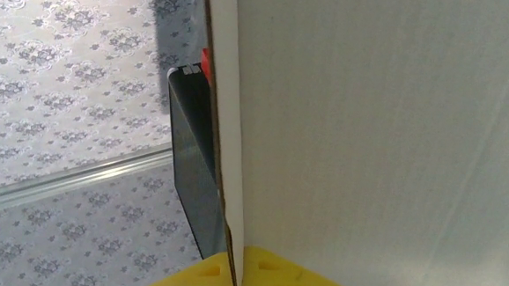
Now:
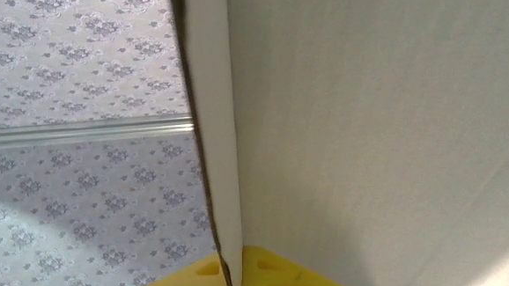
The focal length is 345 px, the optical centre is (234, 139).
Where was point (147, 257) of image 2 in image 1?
out of view
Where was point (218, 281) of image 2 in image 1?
on the gripper
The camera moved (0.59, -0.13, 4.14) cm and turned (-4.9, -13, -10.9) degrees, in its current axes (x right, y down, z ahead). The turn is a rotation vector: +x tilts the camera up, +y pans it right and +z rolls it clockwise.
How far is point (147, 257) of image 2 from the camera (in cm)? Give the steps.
Match in image 1: out of view, so can't triangulate
Estimated depth ≈ 72.2 cm
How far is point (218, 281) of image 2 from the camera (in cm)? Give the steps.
Match in image 1: it moves with the camera, so can't triangulate
Estimated depth ≈ 7.4 cm
